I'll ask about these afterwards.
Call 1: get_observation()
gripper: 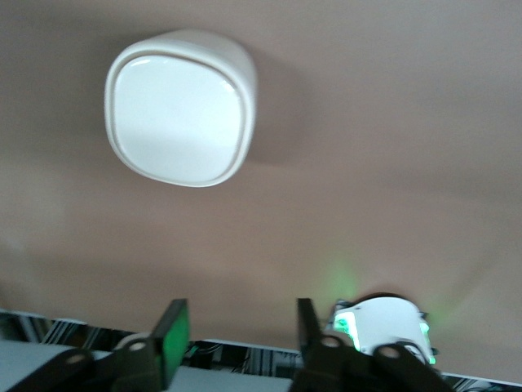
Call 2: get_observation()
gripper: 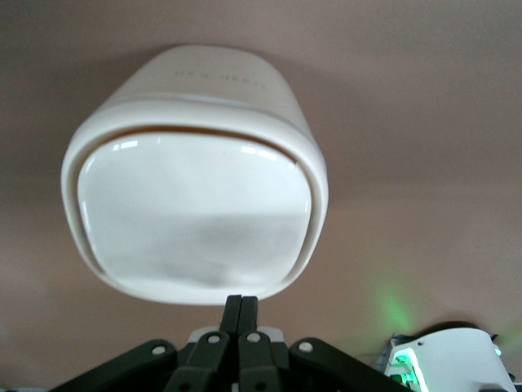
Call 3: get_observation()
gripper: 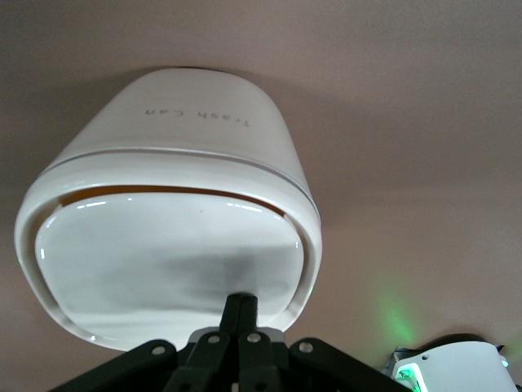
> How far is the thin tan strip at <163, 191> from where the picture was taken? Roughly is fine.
Estimated at 11 centimetres.
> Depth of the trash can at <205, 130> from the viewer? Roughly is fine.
I'd estimate 13 centimetres.
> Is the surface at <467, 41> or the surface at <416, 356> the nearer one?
That would be the surface at <467, 41>.
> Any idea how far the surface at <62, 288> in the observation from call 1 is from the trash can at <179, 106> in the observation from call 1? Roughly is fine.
I get 57 centimetres.
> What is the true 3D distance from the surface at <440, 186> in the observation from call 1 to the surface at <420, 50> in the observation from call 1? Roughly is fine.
roughly 20 centimetres
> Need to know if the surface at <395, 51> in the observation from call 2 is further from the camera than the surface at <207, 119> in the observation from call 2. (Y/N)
Y
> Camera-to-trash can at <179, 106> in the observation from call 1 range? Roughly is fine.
I'd estimate 27 centimetres.
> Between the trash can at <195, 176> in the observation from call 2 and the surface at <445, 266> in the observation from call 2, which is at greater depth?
The surface at <445, 266> in the observation from call 2.
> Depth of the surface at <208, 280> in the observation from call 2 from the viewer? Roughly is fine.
I'd estimate 19 centimetres.
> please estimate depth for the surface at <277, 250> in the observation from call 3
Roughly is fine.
About 13 centimetres from the camera.
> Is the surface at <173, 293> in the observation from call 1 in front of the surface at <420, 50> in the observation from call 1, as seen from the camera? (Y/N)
N
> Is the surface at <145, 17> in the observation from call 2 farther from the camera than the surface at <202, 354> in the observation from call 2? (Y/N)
Y
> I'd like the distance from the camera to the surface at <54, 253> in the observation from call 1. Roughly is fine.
Approximately 59 centimetres.
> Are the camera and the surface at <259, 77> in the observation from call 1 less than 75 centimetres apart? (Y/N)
Y
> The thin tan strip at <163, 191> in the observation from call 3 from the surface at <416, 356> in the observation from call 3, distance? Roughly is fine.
Looks like 54 centimetres.
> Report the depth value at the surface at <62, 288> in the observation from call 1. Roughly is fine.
Its depth is about 64 centimetres.
